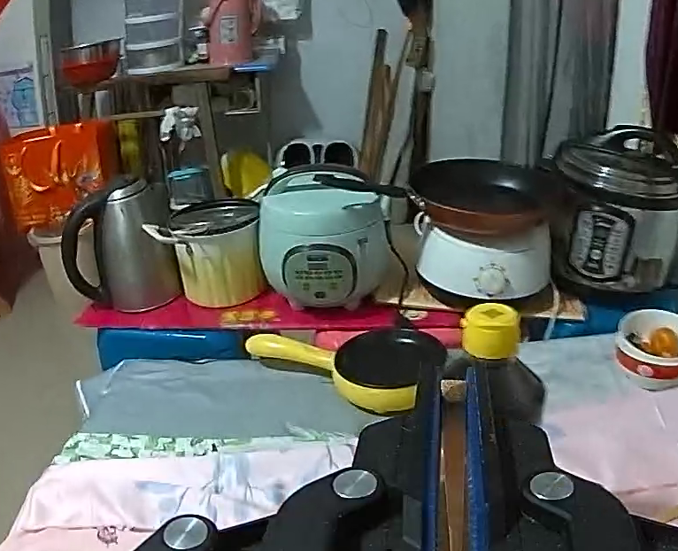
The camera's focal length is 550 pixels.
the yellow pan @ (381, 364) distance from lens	0.696 m
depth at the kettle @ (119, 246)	0.894 m
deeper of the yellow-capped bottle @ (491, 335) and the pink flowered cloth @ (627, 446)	the pink flowered cloth
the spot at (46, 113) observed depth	1.958 m
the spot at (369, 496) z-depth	0.077 m
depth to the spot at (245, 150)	2.076 m
